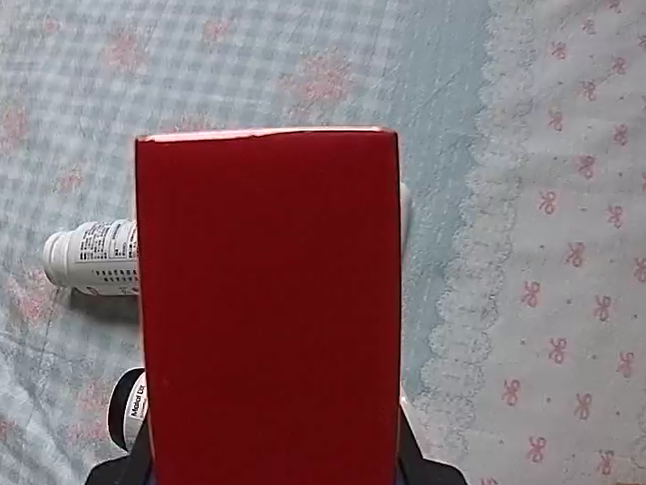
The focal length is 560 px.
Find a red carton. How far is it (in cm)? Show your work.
Location: (272, 383)
Opposite edges: (148, 403), (397, 396)
Apparent size = √((397 - 148)² + (403 - 396)²) = 249 px
True size ≈ 4.0 cm
Depth = focal length × true size / apparent size = 560 × 4.0 / 249 = 9.0 cm
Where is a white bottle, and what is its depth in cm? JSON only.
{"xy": [92, 262], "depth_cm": 34.0}
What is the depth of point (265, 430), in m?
0.09
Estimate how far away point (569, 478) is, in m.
0.29
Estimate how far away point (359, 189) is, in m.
0.08
